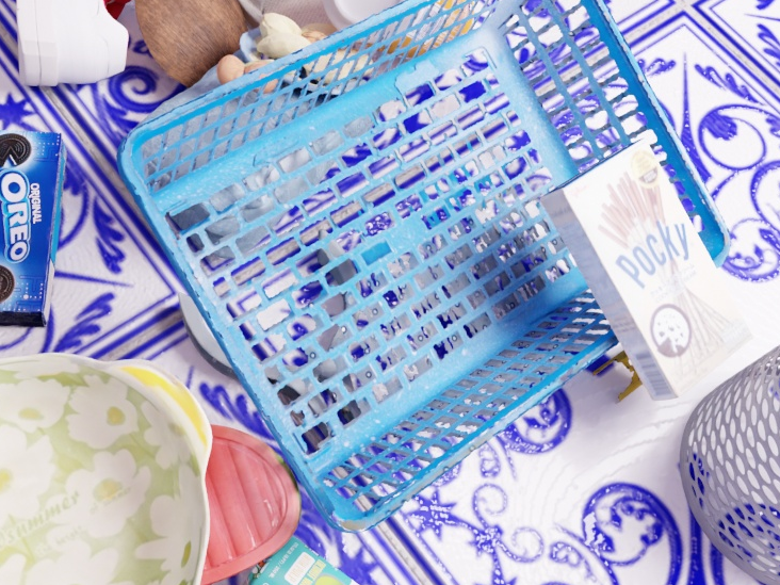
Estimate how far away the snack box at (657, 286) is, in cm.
62.1
